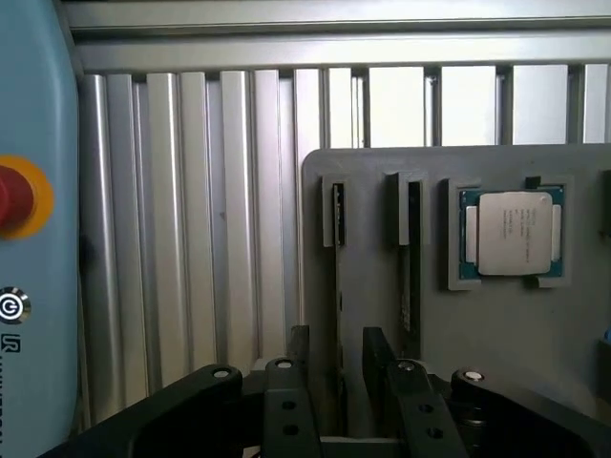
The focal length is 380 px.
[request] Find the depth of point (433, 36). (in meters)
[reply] about 0.207 meters
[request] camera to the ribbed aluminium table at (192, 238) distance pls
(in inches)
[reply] about 8.3 inches
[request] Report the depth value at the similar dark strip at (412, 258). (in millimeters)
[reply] about 183 millimeters
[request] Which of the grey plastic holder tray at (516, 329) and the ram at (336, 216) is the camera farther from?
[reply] the grey plastic holder tray
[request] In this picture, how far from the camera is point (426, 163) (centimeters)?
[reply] about 20.0 centimeters
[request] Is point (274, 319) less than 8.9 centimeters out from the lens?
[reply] no
